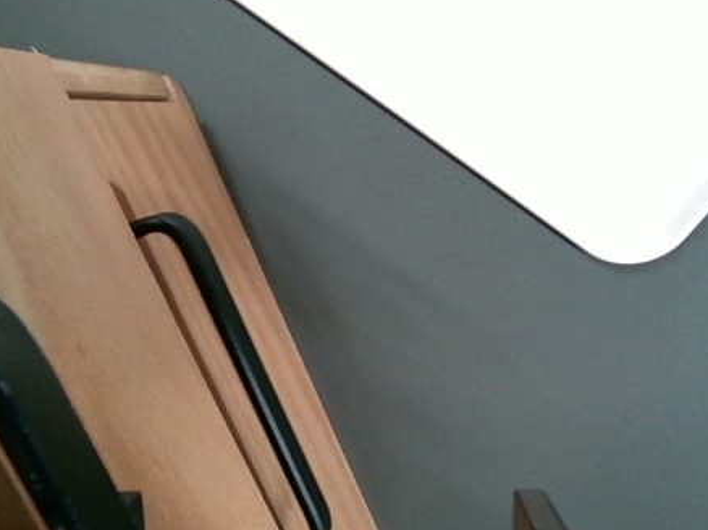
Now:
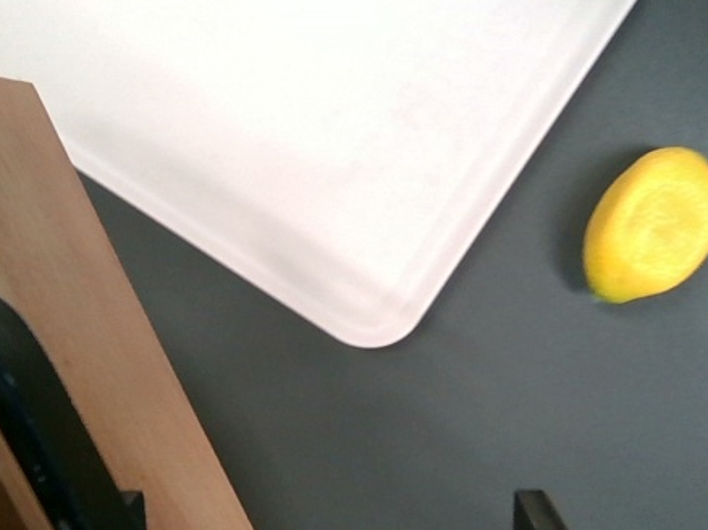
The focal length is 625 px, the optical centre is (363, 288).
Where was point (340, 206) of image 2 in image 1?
[606, 103]
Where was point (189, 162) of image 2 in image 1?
[436, 47]
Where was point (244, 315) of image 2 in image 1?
[475, 224]
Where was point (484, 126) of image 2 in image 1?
out of view
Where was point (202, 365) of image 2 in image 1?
[420, 277]
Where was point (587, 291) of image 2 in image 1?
out of view
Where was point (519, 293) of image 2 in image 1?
out of view
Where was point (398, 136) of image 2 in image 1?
[688, 24]
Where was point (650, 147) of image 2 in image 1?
out of view
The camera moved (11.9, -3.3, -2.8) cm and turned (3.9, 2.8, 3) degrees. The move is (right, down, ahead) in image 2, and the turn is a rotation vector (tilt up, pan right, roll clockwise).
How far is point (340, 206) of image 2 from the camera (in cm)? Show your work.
Match in image 1: (606, 103)
Lens distortion: small
Without the rotation = (606, 103) rotated by (-3.9, -2.8, -3) degrees = (559, 140)
Disparity in x = 559 - 340 = 219 px
Pixels from centre = 559 - 363 = 196 px
Depth = (focal length * move right - pixels from centre * move ahead) / disparity = (625 * 11.9 - 196 * (-2.8)) / 219 = (7437.5 - (-548.8)) / 219 = 7986.3 / 219 = 36.5 cm
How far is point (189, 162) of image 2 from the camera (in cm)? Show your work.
Match in image 1: (436, 47)
Lens distortion: small
Without the rotation = (436, 47) rotated by (-3.9, -2.8, -3) degrees = (393, 93)
Disparity in x = 393 - 189 = 204 px
Pixels from centre = 393 - 363 = 30 px
Depth = (focal length * move right - pixels from centre * move ahead) / disparity = (625 * 11.9 - 30 * (-2.8)) / 204 = (7437.5 - (-84)) / 204 = 7521.5 / 204 = 36.9 cm
